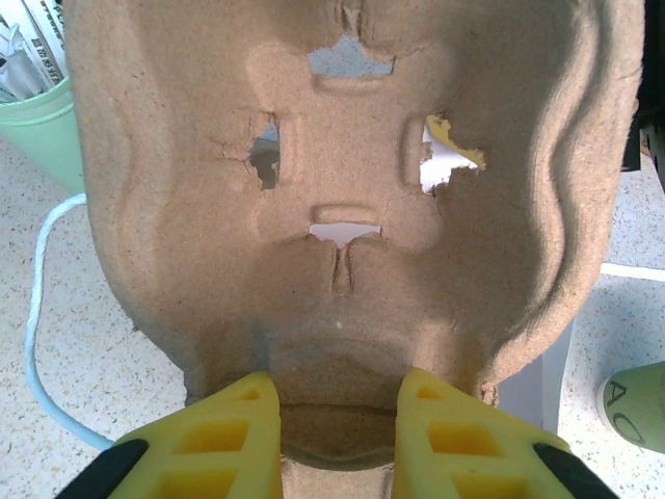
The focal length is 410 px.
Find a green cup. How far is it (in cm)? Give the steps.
Location: (631, 395)
Opposite edges: (630, 369), (630, 441)
Span in pixels = 441 - 369 = 72 px
Real span ≈ 5.9 cm
Distance from the camera = focal length × real span / span in pixels = 410 × 5.9 / 72 = 33.6 cm
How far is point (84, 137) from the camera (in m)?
0.07
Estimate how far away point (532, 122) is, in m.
0.08
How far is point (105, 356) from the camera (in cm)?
37.1
